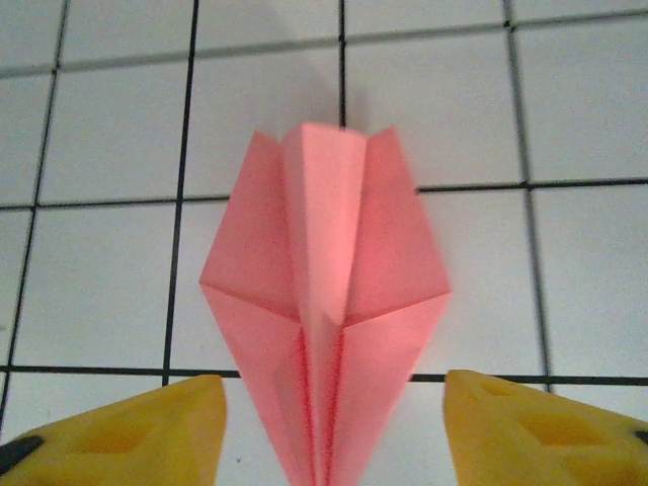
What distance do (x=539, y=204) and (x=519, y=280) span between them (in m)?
0.04

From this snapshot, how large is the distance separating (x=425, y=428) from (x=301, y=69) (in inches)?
8.55

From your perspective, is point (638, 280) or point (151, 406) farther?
point (638, 280)

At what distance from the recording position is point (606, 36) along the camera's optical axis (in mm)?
226

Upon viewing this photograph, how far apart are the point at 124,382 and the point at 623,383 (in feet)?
0.85

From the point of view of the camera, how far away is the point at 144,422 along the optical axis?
0.231ft

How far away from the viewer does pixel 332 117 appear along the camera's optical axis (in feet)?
0.78

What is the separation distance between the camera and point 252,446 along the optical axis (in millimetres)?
207

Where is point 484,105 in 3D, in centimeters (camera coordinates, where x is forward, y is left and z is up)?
(22.7, -9.2, 8.1)

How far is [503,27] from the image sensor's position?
23.5 centimetres

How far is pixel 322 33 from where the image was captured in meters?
0.25

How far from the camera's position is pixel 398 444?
0.648 feet

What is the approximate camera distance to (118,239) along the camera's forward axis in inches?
9.52

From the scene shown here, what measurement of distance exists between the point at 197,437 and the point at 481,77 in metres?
0.24

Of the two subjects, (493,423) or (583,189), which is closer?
(493,423)

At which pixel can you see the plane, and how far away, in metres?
[324, 304], 0.192 metres

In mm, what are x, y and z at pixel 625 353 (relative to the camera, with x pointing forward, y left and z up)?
(192, -146, -52)

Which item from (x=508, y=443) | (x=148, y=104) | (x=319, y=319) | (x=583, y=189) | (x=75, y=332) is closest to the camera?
(x=508, y=443)
